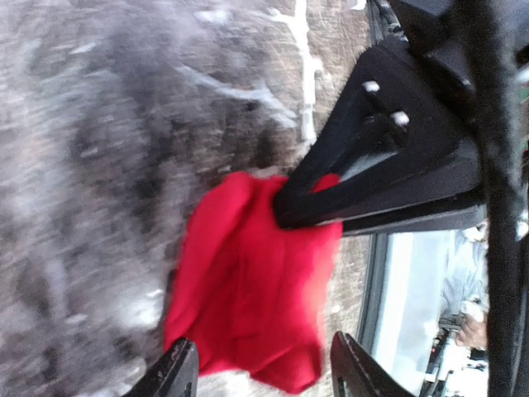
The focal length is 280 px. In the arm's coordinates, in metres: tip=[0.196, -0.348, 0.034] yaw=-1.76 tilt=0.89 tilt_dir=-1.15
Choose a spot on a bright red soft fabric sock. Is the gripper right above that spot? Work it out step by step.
Bright red soft fabric sock: pixel (250, 289)
Where the gripper would land: (263, 347)
Error right in the image ≈ 0.003 m
Error up in the image ≈ 0.019 m
Image right, in the arm's axes = (cos(yaw), sin(yaw)) = (cos(-1.76), sin(-1.76)) = (-0.188, -0.982)
Image up, in the arm's axes = (-sin(yaw), cos(yaw)) = (0.982, -0.188)
Move = error right × image right + error up × image up = 0.003 × (-0.188, -0.982) + 0.019 × (0.982, -0.188) = (0.018, -0.007) m
Target = tip + move = (0.196, -0.348) + (0.018, -0.007) = (0.214, -0.355) m
Length of the move = √(0.018² + (-0.007)²) = 0.019 m
Lined up (within 0.02 m)? 0.019 < 0.02, so yes
